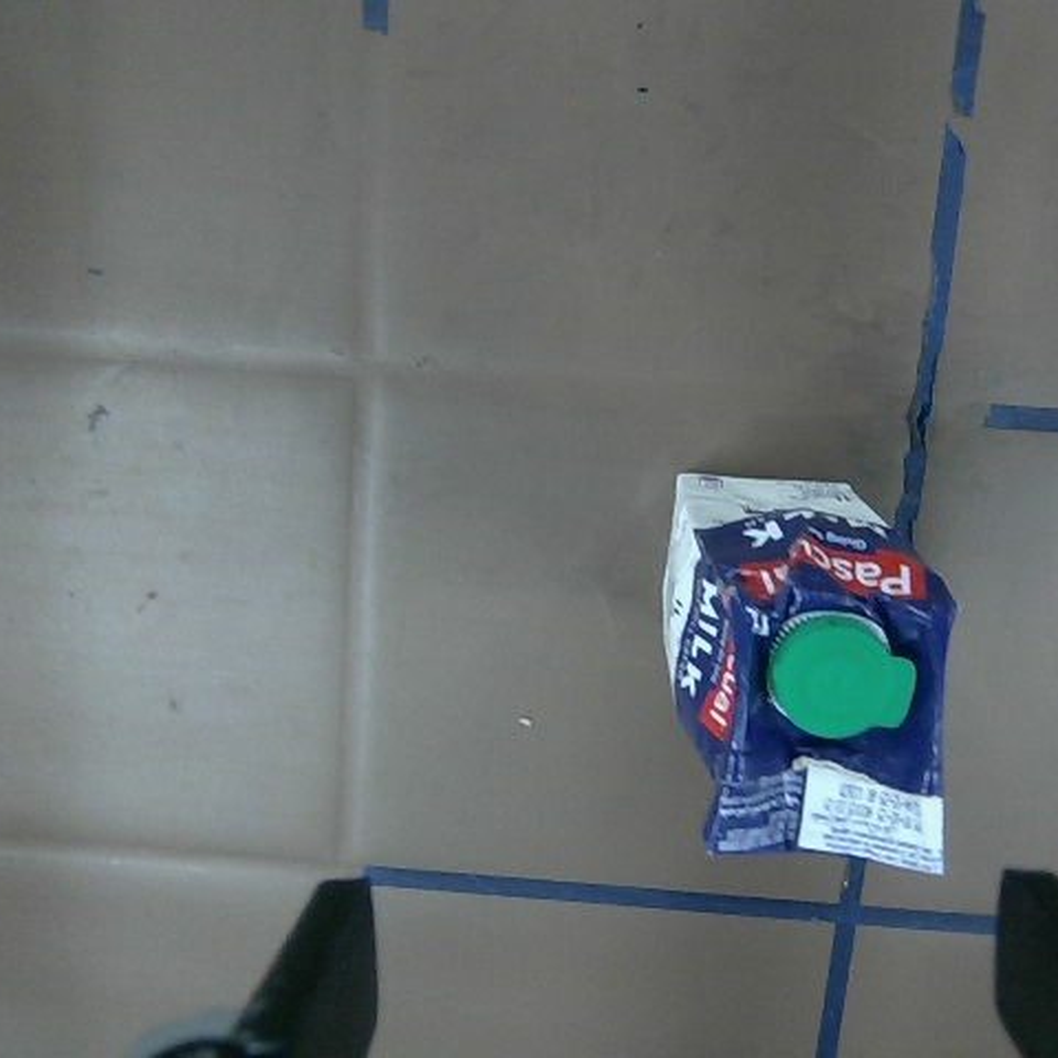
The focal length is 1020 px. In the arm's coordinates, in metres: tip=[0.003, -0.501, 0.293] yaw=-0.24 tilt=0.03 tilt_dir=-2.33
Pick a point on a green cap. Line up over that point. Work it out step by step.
Green cap: pixel (836, 682)
Spot straight below the gripper: (646, 578)
Gap right in the picture ~ 0.044 m
Gap up in the picture ~ 0.007 m (as if seen from straight overhead; perspective puts the point's pixel below the landing spot)
Picture right, in the arm's axes = (cos(yaw), sin(yaw)) = (cos(-0.24), sin(-0.24)) = (0.971, -0.238)
Picture up, in the arm's axes = (-sin(yaw), cos(yaw)) = (0.238, 0.971)
Move = gap right * picture right + gap up * picture up = 0.044 * (0.971, -0.238) + 0.007 * (0.238, 0.971) = (0.044, -0.004) m
New position = tip + move = (0.003, -0.501) + (0.044, -0.004) = (0.047, -0.505) m
Distance to move = sqrt(0.044**2 + (-0.004)**2) = 0.044 m
Lined up to begin with (within 0.02 m)? 0.044 >= 0.02, so no
